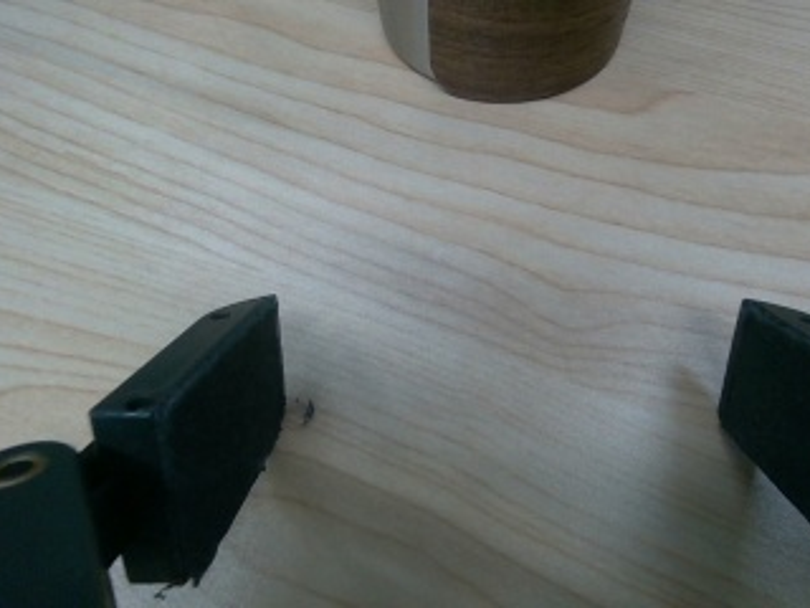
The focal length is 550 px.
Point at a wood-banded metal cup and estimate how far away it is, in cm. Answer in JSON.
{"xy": [502, 49], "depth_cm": 12.5}
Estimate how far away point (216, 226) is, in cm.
12.3
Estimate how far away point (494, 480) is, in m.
0.098
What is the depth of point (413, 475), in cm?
9.8
